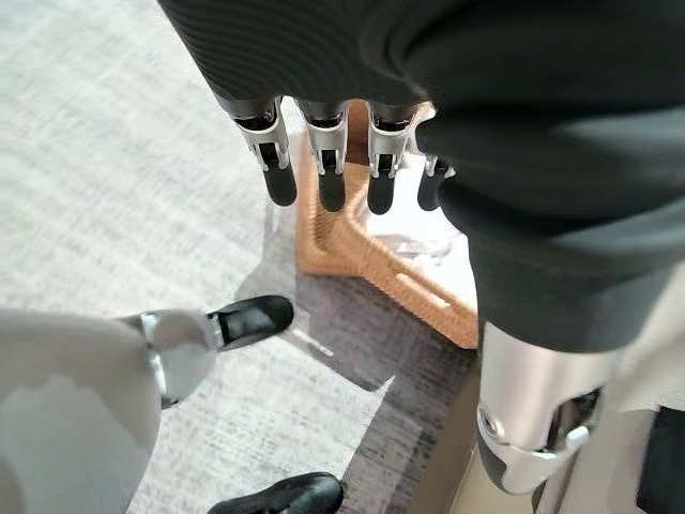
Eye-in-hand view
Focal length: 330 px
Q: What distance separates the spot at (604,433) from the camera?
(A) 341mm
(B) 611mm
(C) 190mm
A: A
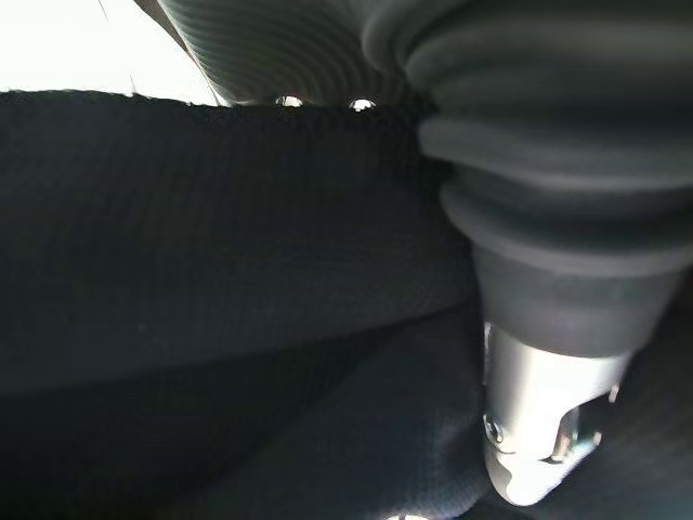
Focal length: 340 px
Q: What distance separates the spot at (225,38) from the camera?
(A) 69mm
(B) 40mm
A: A
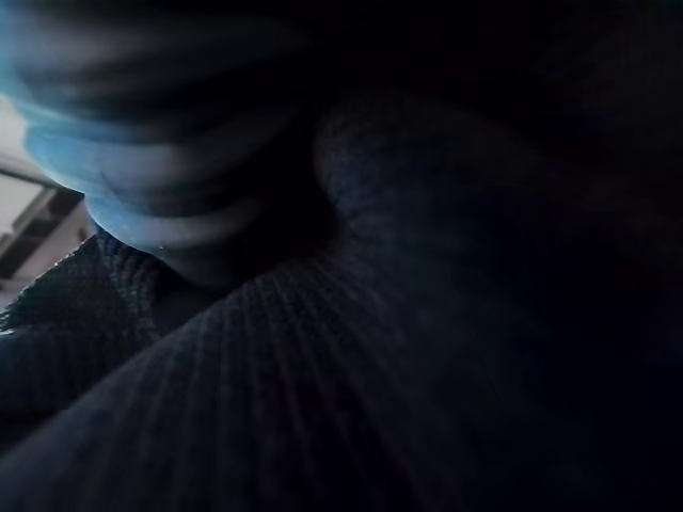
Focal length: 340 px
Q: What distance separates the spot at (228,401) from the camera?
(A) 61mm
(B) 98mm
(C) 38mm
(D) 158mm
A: A
